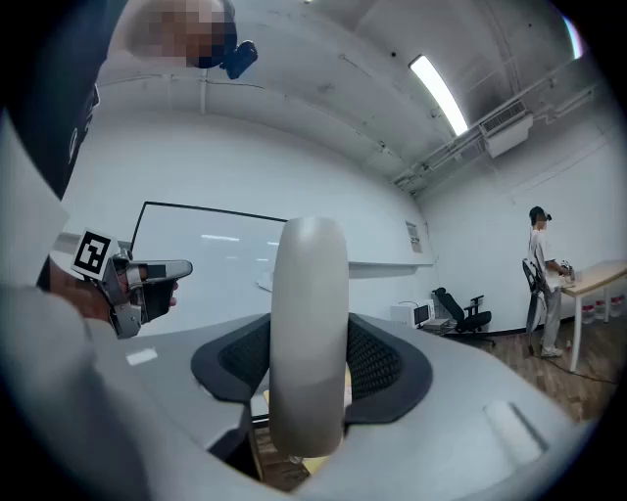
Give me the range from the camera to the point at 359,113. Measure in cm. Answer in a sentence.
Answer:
The distance between the lens and the point at 359,113 is 162 centimetres.
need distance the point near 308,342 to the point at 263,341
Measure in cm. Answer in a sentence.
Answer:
Measured in 3D, the distance from the point near 308,342 to the point at 263,341 is 3 centimetres.
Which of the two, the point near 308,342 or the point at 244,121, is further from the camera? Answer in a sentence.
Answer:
Seen from the camera, of the point near 308,342 and the point at 244,121 the further one is the point at 244,121.
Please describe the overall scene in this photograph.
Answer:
The photograph is a wide fisheye view of a white-walled room with a wooden floor, a whiteboard and a bright ceiling light. A pale, rounded, elongated object fills the centre foreground between dark gripper fingers, and a person at the left, whose face is blurred, has a gripper device with a black-and-white square marker at hand. On the right, another person in a dark cap stands at a wooden table, and a black office chair is near the back wall.
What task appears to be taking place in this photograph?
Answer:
A person appears to be using hand-held grippers to handle a pale, elongated object.
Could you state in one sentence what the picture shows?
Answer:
The picture shows a fisheye view from a gripper with a pale, rounded object between its dark fingers, in a white room where two people are present.
